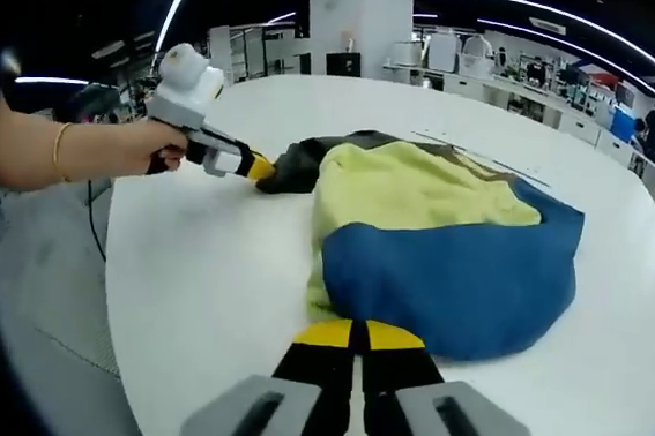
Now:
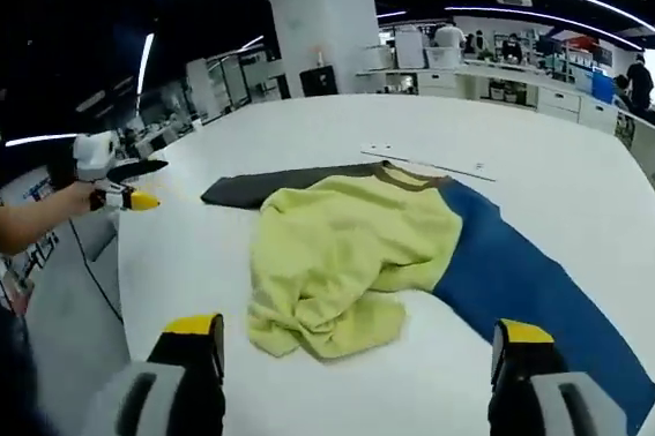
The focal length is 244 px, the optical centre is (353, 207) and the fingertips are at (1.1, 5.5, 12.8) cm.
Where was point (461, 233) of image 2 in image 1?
[540, 227]
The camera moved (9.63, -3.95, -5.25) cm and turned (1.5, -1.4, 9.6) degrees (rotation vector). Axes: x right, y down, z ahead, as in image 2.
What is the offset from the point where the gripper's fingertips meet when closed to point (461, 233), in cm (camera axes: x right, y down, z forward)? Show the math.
Match in image 1: (540, 227)
Lens distortion: too large to triangulate
Depth ≈ 27.6 cm
Right of the camera ≈ 13.1 cm
Down from the camera ≈ 3.2 cm
Offset = (right, down, depth) − fingertips = (13.1, 3.2, 27.6) − (1.1, 5.5, 12.8) = (12.0, -2.3, 14.8) cm
Between the fingers? no
